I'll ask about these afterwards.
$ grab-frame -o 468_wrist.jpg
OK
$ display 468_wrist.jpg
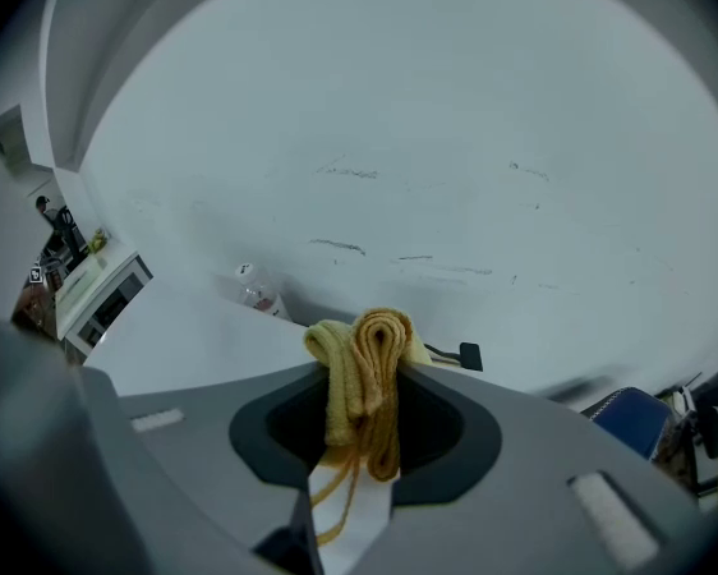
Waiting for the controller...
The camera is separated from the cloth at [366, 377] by 8.8 cm.
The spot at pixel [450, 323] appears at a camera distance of 29.4 cm.
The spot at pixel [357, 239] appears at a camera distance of 23.6 cm.
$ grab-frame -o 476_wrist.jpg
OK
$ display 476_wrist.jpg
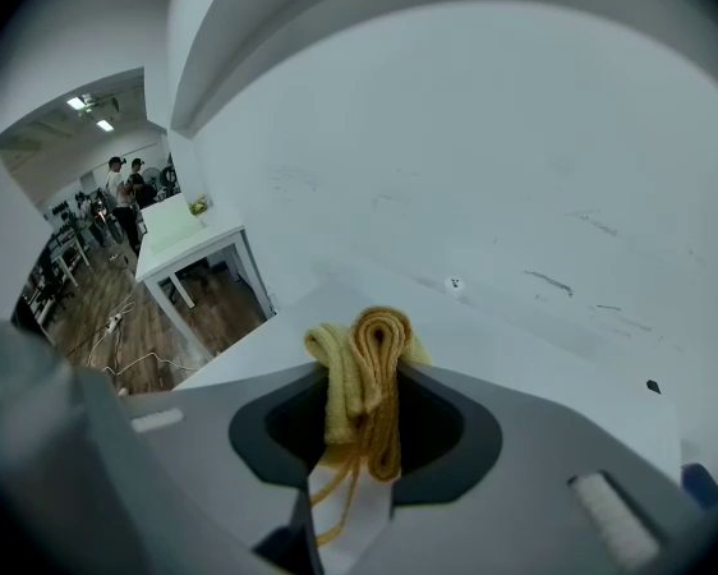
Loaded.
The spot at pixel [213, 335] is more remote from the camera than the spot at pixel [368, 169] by 104.9 cm.
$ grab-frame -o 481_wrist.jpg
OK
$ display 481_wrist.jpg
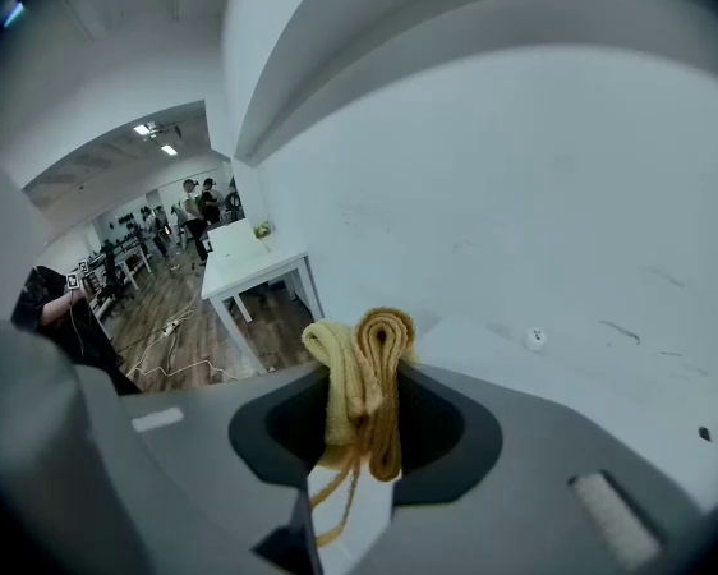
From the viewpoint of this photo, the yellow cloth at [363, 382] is 8.9 cm away.
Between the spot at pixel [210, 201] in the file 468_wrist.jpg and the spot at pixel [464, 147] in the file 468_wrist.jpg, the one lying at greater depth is the spot at pixel [210, 201] in the file 468_wrist.jpg.
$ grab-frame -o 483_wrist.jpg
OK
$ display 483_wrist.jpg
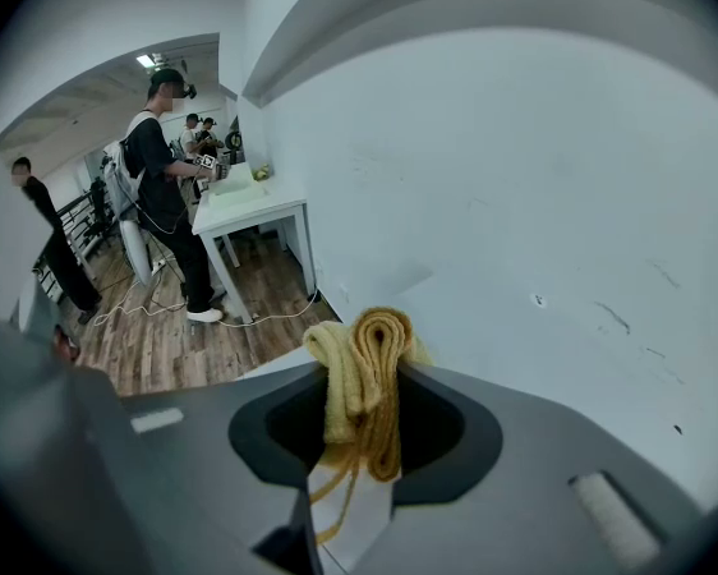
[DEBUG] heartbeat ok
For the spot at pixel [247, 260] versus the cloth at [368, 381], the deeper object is the spot at pixel [247, 260].
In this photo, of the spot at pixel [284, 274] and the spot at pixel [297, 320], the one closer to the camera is the spot at pixel [297, 320].
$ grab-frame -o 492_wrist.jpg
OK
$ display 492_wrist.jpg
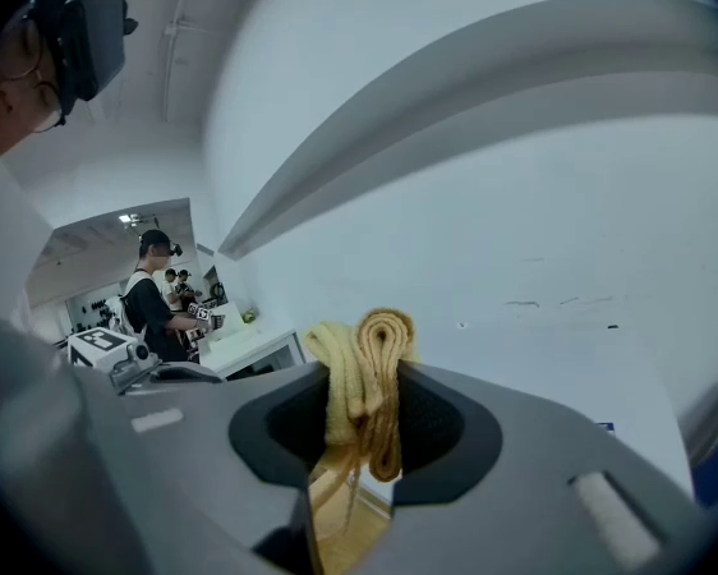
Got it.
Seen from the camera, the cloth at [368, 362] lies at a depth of 9.0 cm.
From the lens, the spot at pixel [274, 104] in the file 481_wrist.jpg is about 55.6 cm away.
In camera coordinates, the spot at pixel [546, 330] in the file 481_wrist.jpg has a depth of 23.7 cm.
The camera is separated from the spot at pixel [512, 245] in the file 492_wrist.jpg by 32.8 cm.
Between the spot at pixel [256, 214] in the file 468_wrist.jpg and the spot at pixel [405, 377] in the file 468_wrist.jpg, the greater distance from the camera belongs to the spot at pixel [256, 214] in the file 468_wrist.jpg.
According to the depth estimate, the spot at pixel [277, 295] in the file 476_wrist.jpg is 110.4 cm from the camera.
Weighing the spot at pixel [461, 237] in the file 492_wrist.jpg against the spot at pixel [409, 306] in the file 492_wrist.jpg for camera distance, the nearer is the spot at pixel [461, 237] in the file 492_wrist.jpg.
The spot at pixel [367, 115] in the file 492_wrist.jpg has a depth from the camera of 37.0 cm.
